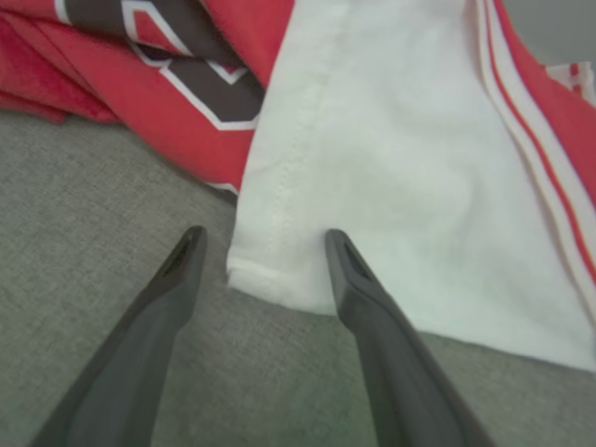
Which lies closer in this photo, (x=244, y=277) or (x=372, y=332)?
(x=372, y=332)

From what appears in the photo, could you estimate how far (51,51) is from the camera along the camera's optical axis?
0.262ft

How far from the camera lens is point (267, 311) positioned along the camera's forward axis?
10.1 centimetres

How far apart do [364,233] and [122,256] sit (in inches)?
3.34

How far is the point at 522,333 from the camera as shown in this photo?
0.123 m

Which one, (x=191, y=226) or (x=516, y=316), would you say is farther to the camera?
(x=516, y=316)

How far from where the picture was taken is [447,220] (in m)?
0.119

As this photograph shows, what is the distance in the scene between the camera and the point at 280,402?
0.094m

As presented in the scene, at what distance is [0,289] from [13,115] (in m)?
0.064

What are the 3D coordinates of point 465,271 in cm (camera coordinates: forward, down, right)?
(12.2, 1.9, 6.4)

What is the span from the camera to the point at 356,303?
8.2cm

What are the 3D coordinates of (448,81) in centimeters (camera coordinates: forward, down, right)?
(13.6, -6.2, 6.5)

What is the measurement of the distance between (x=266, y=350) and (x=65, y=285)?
0.067 metres

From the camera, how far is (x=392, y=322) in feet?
0.244

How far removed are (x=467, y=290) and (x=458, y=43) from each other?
0.369 feet

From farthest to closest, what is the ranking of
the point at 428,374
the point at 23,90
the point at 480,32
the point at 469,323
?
the point at 480,32 → the point at 469,323 → the point at 23,90 → the point at 428,374

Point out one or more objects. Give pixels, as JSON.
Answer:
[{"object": "garment", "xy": [382, 187]}]

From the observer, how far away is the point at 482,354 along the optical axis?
0.388 ft
